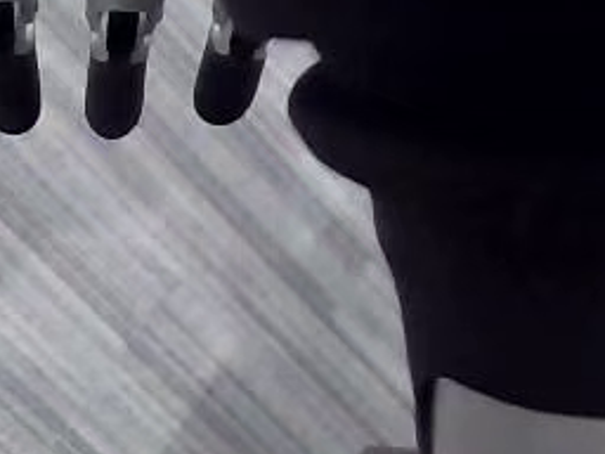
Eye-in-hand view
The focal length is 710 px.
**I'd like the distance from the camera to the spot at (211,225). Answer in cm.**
69 centimetres

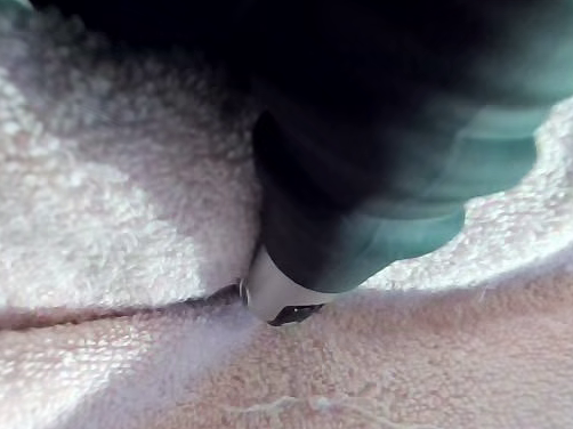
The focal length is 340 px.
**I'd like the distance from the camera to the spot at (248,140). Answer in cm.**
8 centimetres

